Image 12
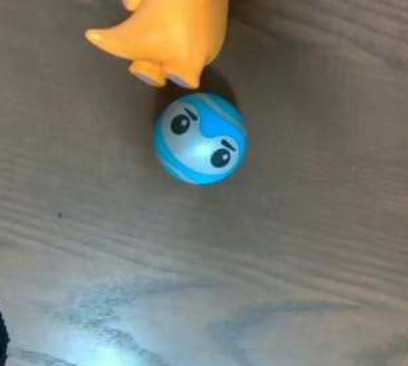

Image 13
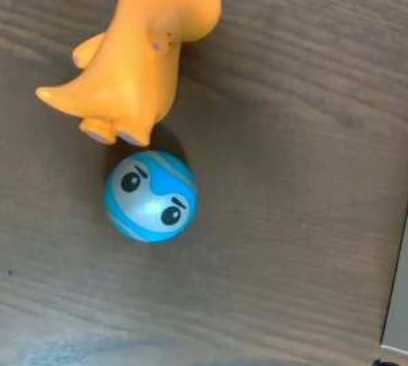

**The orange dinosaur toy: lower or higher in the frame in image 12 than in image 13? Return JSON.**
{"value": "higher"}

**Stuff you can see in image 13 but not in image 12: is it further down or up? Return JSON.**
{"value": "up"}

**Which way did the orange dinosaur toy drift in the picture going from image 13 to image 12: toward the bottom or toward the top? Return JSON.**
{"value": "toward the top"}

